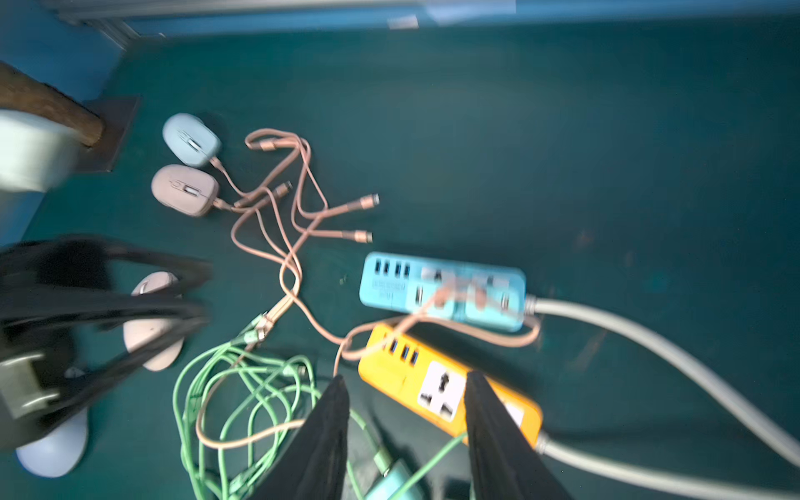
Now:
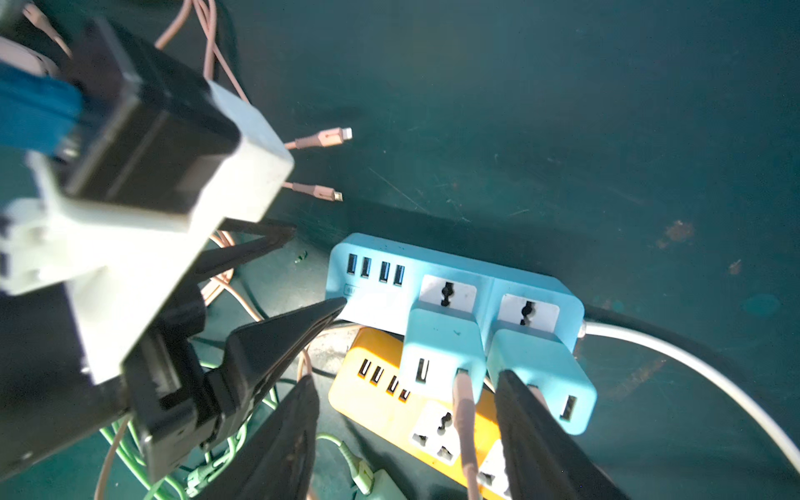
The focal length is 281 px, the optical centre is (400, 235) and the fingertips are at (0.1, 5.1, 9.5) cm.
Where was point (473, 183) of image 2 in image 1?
[455, 229]
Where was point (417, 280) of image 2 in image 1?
[417, 270]
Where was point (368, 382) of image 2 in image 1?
[387, 352]
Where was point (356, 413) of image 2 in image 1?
[378, 380]
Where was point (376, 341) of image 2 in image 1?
[393, 324]
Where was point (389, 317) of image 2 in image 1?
[401, 300]
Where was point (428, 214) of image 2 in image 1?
[426, 244]
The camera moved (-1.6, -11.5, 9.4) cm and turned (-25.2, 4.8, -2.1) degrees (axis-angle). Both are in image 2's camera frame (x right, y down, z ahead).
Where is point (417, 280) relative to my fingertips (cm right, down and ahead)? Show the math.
Match in image 1: (417, 270)
Lens distortion: small
With the camera's turn undone = (417, 270) rotated by (25.2, -4.8, 2.1) degrees = (394, 143)
Shift in y = 143 − 280 = -137 px
Pixels from centre = 143 − 235 = -92 px
Depth = (focal length × move down − pixels from centre × move ahead) ÷ shift = (281 × (-11.5) − (-92) × 9.4) ÷ (-137) = (-3231.5 − (-864.8)) ÷ (-137) = -2366.7 ÷ (-137) = 17.3 cm
Right of the camera ≈ 1.0 cm
Down from the camera ≈ 2.6 cm
From the fingertips = (right, down, depth) − fingertips = (1.0, 2.6, 17.3) − (0.1, 5.1, 9.5) = (0.9, -2.5, 7.8) cm
Between the fingers? no
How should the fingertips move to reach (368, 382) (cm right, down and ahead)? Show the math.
Match in image 1: (387, 352)
Lens distortion: small
With the camera's turn undone = (387, 352) rotated by (25.2, -4.8, 2.1) degrees = (363, 222)
Shift in y = 222 − 382 = -160 px
Pixels from centre = 222 − 235 = -13 px
Depth = (focal length × move down − pixels from centre × move ahead) ÷ shift = (281 × (-11.5) − (-13) × 9.4) ÷ (-160) = (-3231.5 − (-122.2)) ÷ (-160) = -3109.3 ÷ (-160) = 19.4 cm
Right of the camera ≈ -2.2 cm
Down from the camera ≈ 9.5 cm
From the fingertips = (right, down, depth) − fingertips = (-2.2, 9.5, 19.4) − (0.1, 5.1, 9.5) = (-2.3, 4.4, 9.9) cm
Between the fingers? no
